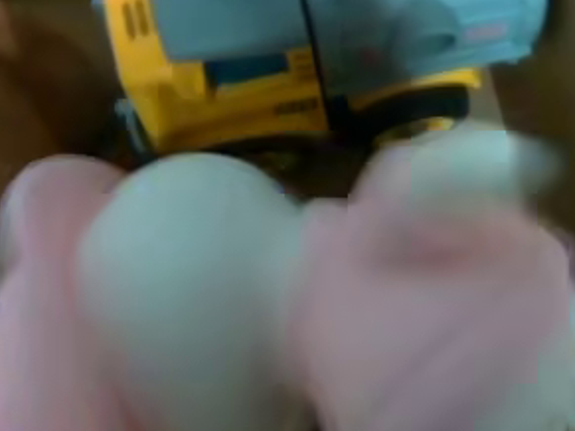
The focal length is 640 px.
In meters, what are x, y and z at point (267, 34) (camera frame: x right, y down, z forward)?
(-0.003, -0.034, 0.126)

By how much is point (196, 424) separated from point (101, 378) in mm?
15

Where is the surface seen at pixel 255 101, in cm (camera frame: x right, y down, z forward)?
(-0.6, -2.4, 14.3)

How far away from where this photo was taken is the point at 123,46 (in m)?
0.148

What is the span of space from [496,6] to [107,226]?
0.082 m

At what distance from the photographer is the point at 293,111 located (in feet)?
0.484

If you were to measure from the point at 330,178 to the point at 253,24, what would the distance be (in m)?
0.060

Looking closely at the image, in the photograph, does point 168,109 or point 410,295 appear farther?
point 168,109

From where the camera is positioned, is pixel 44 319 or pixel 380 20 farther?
pixel 380 20

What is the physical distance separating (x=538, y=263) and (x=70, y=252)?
7.0 centimetres

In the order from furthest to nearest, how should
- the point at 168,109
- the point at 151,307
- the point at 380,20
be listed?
1. the point at 168,109
2. the point at 380,20
3. the point at 151,307

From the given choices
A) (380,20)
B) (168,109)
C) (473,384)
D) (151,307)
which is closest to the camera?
(473,384)

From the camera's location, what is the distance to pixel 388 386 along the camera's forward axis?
7.8cm

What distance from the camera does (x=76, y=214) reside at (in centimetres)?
10.9

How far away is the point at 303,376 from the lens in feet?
0.292

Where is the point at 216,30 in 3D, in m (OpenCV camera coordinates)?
(-0.013, -0.035, 0.127)

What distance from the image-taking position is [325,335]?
0.085 metres

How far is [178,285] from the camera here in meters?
0.096

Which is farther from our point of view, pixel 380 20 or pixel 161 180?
pixel 380 20

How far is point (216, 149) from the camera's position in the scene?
15.7 cm

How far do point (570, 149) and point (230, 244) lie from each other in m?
0.086

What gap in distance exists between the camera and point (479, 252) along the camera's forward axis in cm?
8.3
